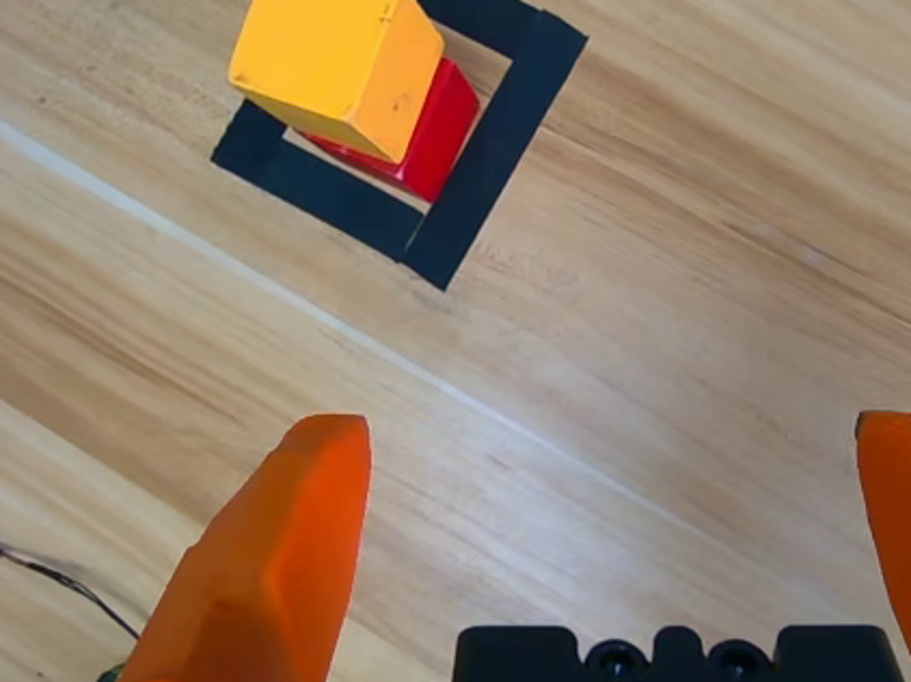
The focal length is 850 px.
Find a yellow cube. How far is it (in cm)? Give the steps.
Position in the image: (337, 52)
Edge pixels: (246, 18), (431, 83)
Size in the image = √((431 − 246)² + (83 − 18)²) = 196 px
Actual size ≈ 5.2 cm
Depth = focal length × actual size / size in the image = 850 × 5.2 / 196 = 22.6 cm
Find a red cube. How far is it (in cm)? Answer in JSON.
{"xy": [454, 106], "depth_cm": 27.5}
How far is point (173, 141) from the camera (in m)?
0.31
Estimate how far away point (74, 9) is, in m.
0.32
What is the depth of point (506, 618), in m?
0.30
